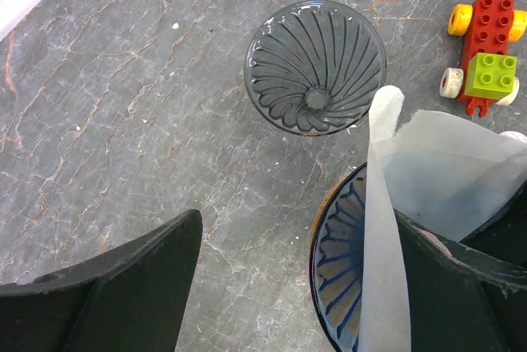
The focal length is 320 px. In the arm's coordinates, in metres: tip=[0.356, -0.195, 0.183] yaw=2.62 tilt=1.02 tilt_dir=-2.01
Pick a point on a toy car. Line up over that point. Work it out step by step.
Toy car: at (481, 83)
Going straight down, the gripper lands at: (314, 218)
Error right in the image ≈ 0.147 m
Error up in the image ≈ 0.110 m
Image right, in the arm's axes = (cos(yaw), sin(yaw)) = (cos(2.62), sin(2.62)) = (-0.867, 0.498)
Image up, in the arm's axes = (-sin(yaw), cos(yaw)) = (-0.498, -0.867)
Move = error right × image right + error up × image up = 0.147 × (-0.867, 0.498) + 0.110 × (-0.498, -0.867) = (-0.182, -0.022) m
Goal = tip + move = (0.356, -0.195) + (-0.182, -0.022) = (0.174, -0.217) m
Distance to move = √((-0.182)² + (-0.022)²) = 0.183 m
Already lined up (within 0.02 m)? 0.183 ≥ 0.02, so no
